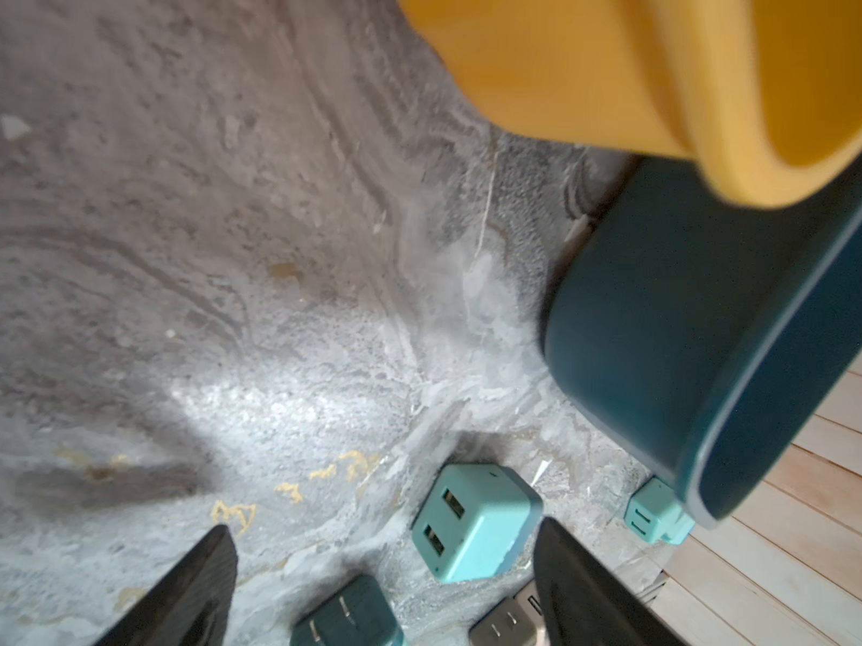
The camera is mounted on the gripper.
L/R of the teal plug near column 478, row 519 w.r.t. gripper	Right.
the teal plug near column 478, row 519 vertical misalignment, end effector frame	Down 37 millimetres.
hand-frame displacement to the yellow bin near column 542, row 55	Right 25 millimetres, up 99 millimetres, forward 7 millimetres.
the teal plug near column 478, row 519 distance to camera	140 millimetres.
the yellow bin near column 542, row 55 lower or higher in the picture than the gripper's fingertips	Higher.
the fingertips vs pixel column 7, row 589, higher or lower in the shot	Higher.
